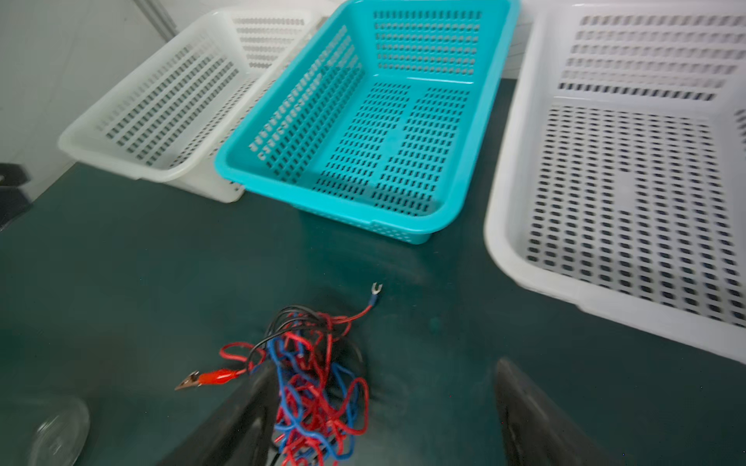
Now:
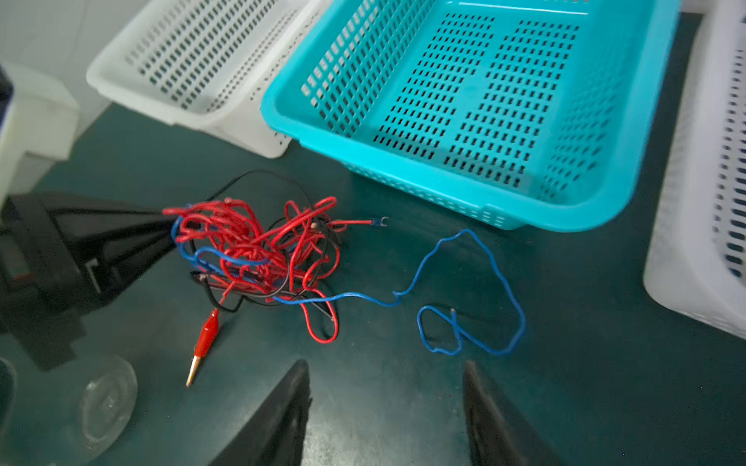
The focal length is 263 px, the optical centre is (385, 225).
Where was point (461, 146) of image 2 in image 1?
[384, 183]
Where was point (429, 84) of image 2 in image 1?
[361, 137]
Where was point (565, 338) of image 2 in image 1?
[461, 323]
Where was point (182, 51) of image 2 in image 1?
[149, 118]
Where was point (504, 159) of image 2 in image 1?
[416, 190]
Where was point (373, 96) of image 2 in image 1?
[314, 148]
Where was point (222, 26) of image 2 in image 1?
[186, 96]
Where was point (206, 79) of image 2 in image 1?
[171, 140]
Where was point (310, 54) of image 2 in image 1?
[256, 120]
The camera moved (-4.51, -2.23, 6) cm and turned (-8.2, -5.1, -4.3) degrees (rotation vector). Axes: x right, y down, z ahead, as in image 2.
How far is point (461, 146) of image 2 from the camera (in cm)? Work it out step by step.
In image 1: (384, 183)
Lens distortion: small
Without the rotation = (384, 183) rotated by (8.2, 5.1, 4.3) degrees = (413, 144)
Disparity in x = 413 - 461 = -48 px
Pixels from centre = 413 - 385 = 28 px
Depth = (focal length * move right - pixels from centre * move ahead) / disparity = (263 * (-4.51) - 28 * 6) / (-48) = (-1186.13 - 168) / (-48) = -1354.13 / (-48) = 28.2 cm
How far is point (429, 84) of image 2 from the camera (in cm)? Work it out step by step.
In image 1: (361, 137)
Lens distortion: small, but non-square pixels can throw off triangulation
Estimated depth ~ 32.9 cm
